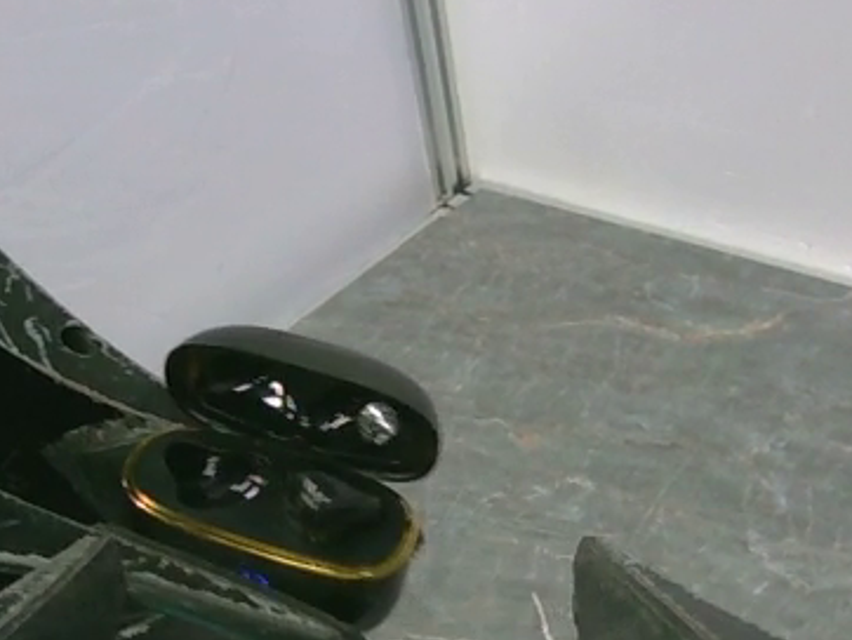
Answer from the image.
In this image, how far are the gripper's fingertips from the glossy black charging case near column 271, row 490? In mm, please.
25
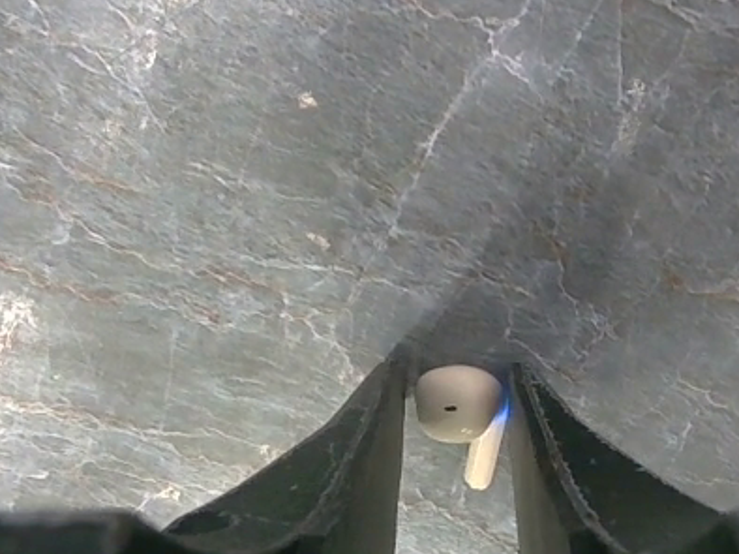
In this image, how far are the gripper's fingertips from the cream-white earbud near column 458, row 399? In mm, please.
4
